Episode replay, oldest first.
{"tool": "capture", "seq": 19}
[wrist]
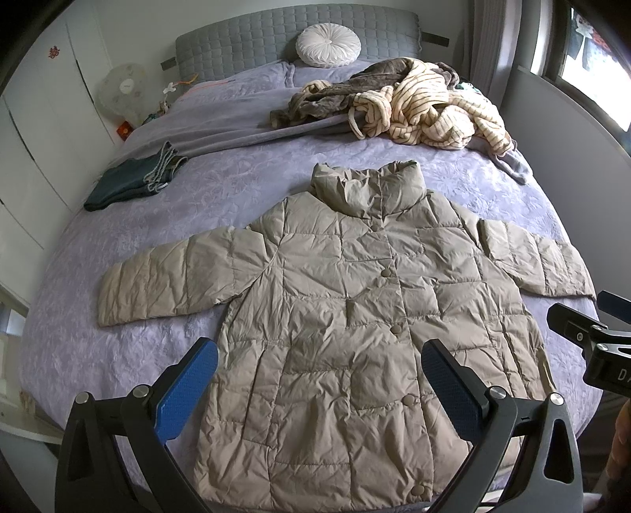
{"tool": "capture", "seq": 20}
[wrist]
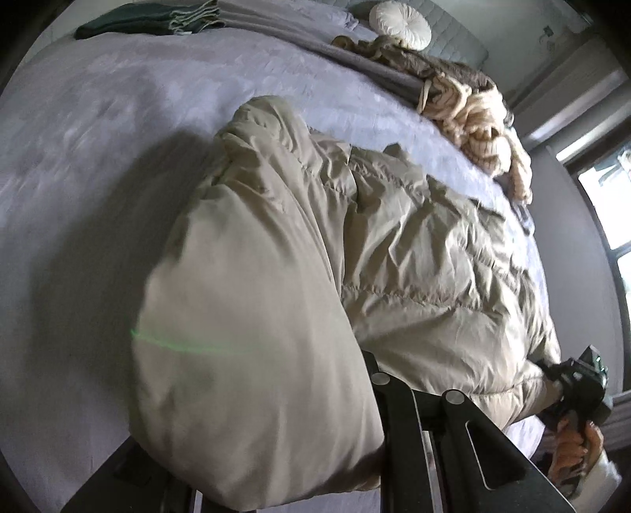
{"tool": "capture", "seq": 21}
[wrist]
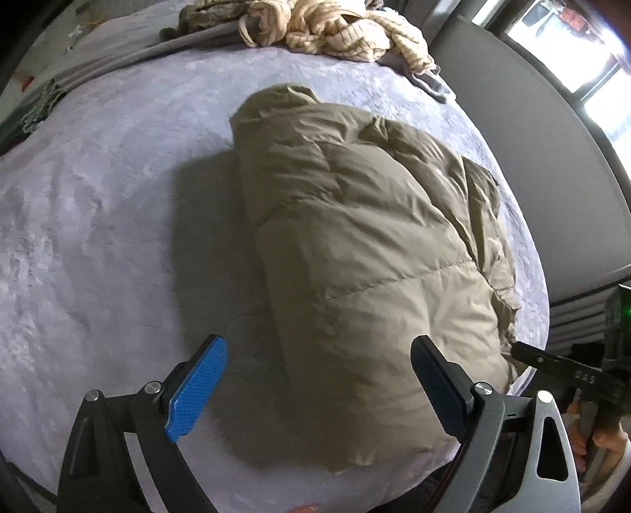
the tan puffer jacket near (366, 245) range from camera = 158 mm
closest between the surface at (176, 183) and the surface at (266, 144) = The surface at (266, 144)
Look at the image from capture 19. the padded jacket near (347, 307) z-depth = 349 mm
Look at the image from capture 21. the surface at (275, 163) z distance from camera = 187 mm
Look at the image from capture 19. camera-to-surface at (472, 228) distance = 397 mm
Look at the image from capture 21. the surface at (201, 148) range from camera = 284 mm
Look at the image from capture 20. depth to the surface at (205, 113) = 219 mm
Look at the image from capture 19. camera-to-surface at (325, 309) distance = 347 mm
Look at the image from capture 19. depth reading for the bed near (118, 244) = 470 mm
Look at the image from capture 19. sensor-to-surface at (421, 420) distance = 227 mm
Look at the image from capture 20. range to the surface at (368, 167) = 201 mm
